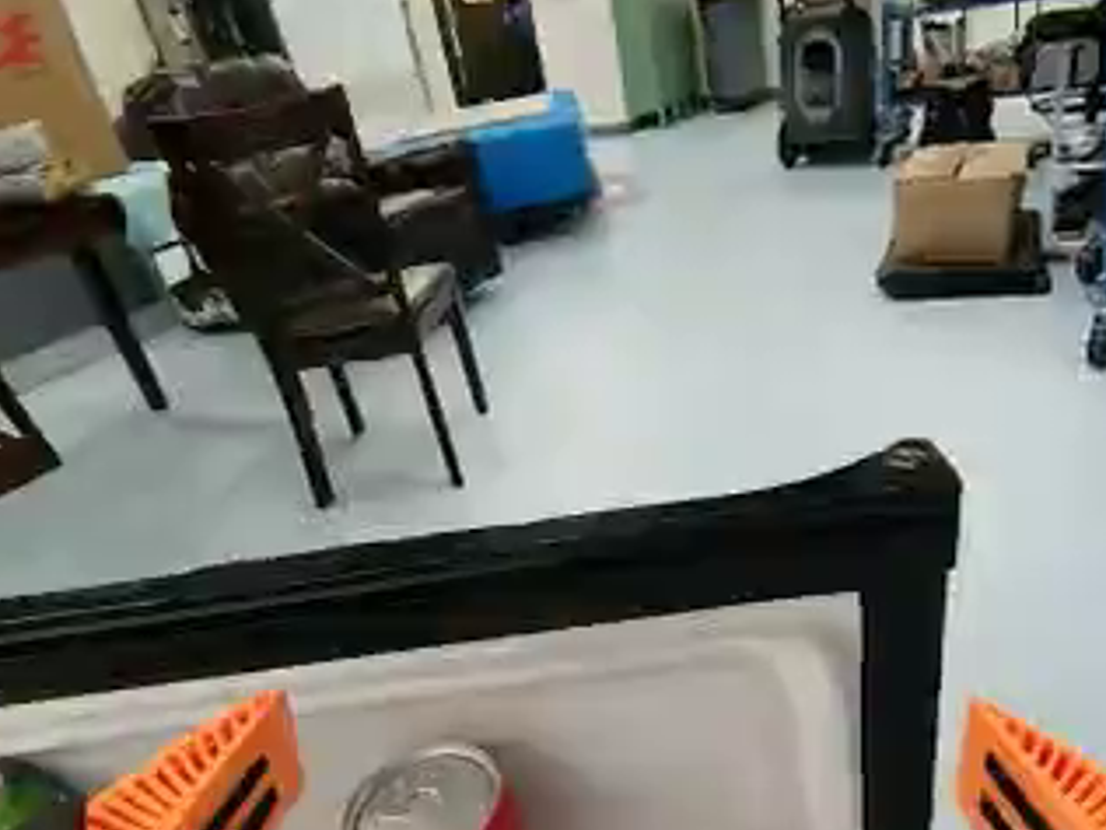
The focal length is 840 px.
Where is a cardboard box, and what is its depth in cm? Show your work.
Location: (950, 187)
Edge pixels: (894, 203), (1016, 203)
Size in the image = 1016 − 894 = 122 px
Physical size ≈ 38.8 cm
Distance from the camera = focal length × physical size ÷ size in the image = 840 × 38.8 ÷ 122 = 267.1 cm
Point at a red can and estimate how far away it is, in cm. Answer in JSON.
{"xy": [432, 828], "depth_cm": 26.9}
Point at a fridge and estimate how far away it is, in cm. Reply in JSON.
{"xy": [694, 684], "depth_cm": 28.7}
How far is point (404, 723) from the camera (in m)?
0.294
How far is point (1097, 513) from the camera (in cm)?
162.4
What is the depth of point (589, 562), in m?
0.267
